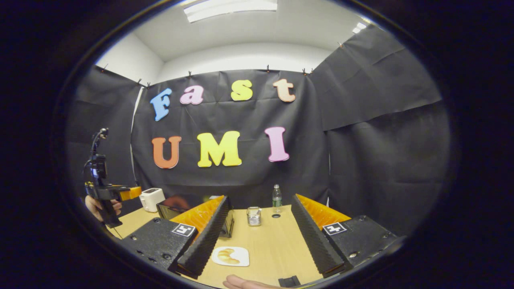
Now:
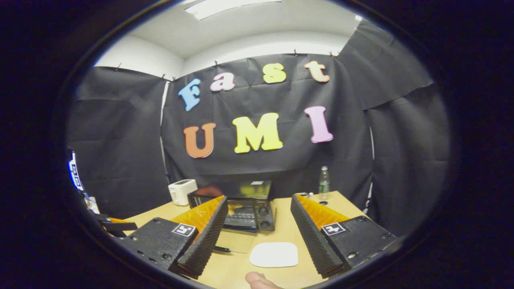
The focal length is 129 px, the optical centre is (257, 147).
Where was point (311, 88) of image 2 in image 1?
[275, 108]
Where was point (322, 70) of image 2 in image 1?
[289, 89]
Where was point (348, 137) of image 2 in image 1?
[305, 156]
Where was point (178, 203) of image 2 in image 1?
[148, 209]
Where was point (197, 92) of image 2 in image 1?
[167, 103]
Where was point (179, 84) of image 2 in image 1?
[152, 91]
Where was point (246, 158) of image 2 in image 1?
[208, 172]
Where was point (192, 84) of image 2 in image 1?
[164, 94]
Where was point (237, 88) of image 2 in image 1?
[204, 103]
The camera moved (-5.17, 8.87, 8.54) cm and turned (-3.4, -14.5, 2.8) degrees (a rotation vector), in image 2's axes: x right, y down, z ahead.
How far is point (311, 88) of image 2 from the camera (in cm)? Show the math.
Same point in image 1: (275, 108)
Lens distortion: too large to triangulate
Estimated depth ≈ 90.9 cm
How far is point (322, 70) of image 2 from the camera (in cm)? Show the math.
Same point in image 1: (289, 89)
Lens distortion: too large to triangulate
Estimated depth ≈ 89.9 cm
